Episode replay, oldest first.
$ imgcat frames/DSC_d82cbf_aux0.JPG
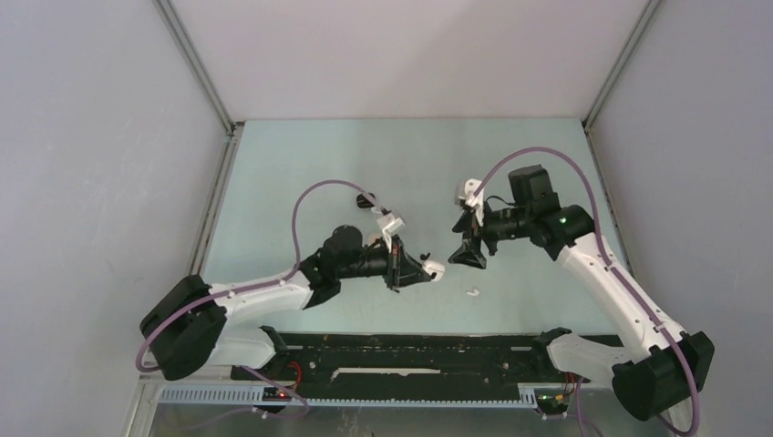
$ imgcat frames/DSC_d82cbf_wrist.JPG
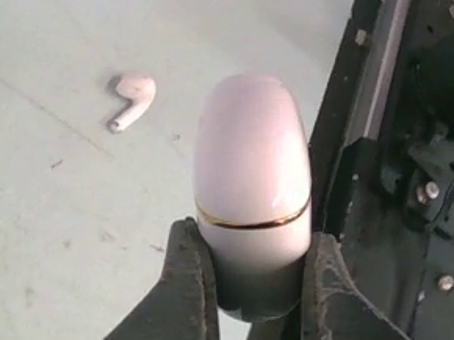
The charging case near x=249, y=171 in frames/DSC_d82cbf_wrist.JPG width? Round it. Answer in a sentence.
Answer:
The breadth of the charging case near x=249, y=171 in frames/DSC_d82cbf_wrist.JPG is about 2 cm.
